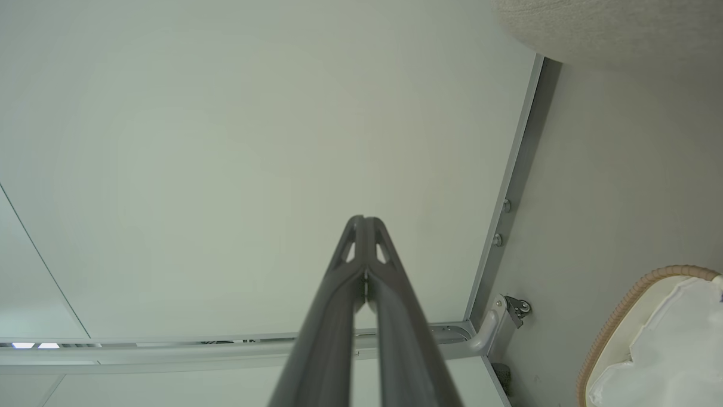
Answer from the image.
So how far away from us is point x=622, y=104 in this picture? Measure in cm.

roughly 48.8 cm

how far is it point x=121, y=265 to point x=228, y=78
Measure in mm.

roughly 561 mm

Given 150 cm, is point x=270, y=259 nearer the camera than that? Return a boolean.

true

